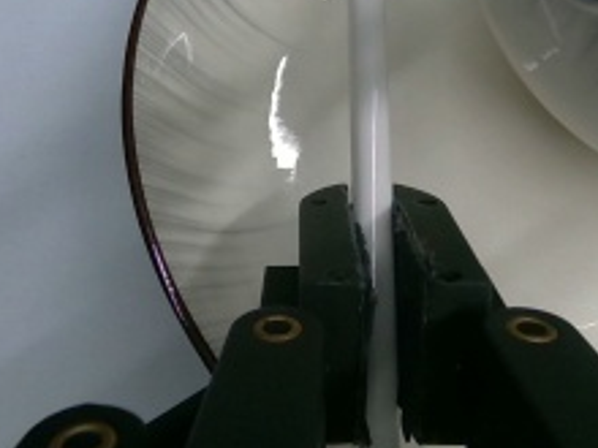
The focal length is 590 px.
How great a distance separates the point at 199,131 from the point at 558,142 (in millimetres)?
81

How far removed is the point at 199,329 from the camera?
0.090m

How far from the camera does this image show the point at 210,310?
0.312 ft

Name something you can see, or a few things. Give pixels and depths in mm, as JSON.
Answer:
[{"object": "saucer", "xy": [207, 128], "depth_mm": 118}, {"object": "white spoon", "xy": [365, 77], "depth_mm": 103}]

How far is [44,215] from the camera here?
12.9 cm

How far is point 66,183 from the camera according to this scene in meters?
0.131

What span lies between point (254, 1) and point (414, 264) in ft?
0.262

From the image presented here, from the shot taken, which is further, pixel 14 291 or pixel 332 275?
pixel 14 291

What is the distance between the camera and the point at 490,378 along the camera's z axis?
0.216ft

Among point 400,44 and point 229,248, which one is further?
point 400,44

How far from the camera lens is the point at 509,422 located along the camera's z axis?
0.061 m

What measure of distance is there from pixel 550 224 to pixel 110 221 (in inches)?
3.75

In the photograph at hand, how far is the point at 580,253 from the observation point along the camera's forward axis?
0.125 metres

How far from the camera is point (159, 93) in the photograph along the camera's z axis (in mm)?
109

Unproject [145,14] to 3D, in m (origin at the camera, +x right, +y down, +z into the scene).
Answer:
(-0.029, -0.039, 0.109)

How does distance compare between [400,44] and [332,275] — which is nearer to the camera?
[332,275]

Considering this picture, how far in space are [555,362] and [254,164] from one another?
0.249 feet

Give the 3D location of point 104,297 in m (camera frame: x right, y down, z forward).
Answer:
(-0.040, 0.015, 0.124)
